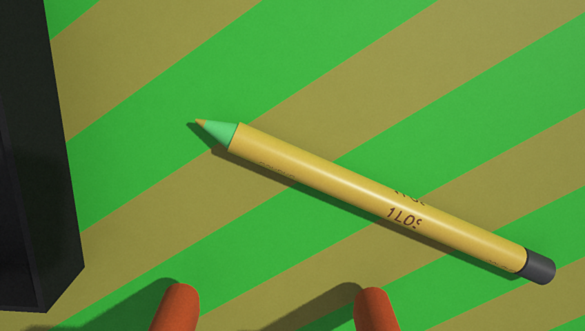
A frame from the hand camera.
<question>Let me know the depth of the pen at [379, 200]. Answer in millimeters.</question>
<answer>approx. 129 millimeters</answer>
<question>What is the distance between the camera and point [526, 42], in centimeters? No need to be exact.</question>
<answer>approx. 12 centimeters</answer>
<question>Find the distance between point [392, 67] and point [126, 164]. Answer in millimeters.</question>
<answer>approx. 95 millimeters</answer>
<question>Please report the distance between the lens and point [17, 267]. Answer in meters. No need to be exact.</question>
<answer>approx. 0.15 meters</answer>
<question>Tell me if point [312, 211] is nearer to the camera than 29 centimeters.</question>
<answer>yes</answer>
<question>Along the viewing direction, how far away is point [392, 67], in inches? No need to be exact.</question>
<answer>approx. 5 inches</answer>
